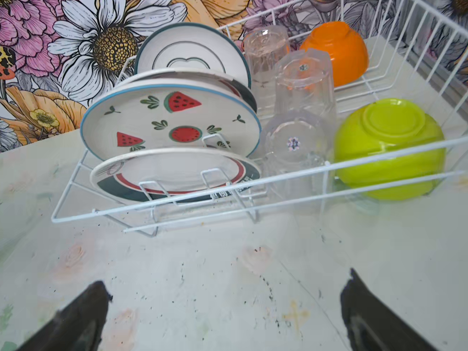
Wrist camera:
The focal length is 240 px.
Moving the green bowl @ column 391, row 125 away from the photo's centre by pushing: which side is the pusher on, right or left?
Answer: left
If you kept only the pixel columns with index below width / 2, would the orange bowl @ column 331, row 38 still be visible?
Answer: no
